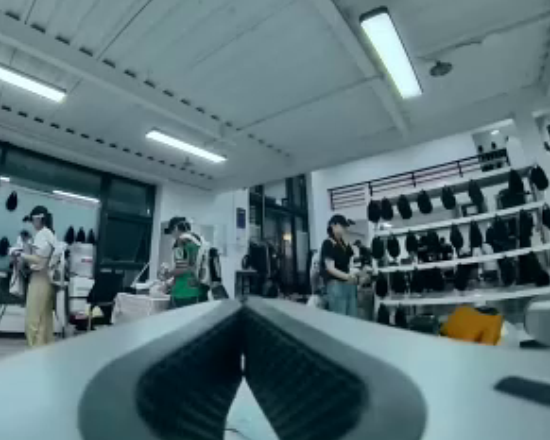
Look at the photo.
As for the point at (248, 252) and the point at (125, 93), the farther away is the point at (248, 252).
Seen from the camera, the point at (186, 12) lies at a depth of 1.72 metres.
Looking through the camera, the point at (320, 19) is about 1.91 metres away.
From the viewpoint of this photo, the point at (284, 2) is 1.73 metres away.
The point at (142, 42) sits 1.97 metres from the camera.
The point at (142, 42) and the point at (248, 252) are 4.27 metres apart.
